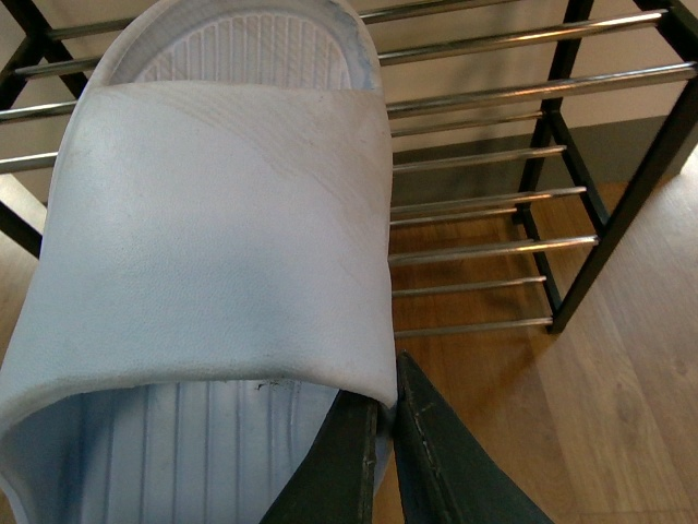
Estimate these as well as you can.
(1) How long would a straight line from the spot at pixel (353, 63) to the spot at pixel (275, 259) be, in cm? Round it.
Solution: 9 cm
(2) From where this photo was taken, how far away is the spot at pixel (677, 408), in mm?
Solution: 484 mm
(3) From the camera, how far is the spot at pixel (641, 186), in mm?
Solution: 338 mm
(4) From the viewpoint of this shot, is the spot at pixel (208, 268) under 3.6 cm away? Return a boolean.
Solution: false
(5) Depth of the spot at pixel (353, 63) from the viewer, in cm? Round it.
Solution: 14 cm
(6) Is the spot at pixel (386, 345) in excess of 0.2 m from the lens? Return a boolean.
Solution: false
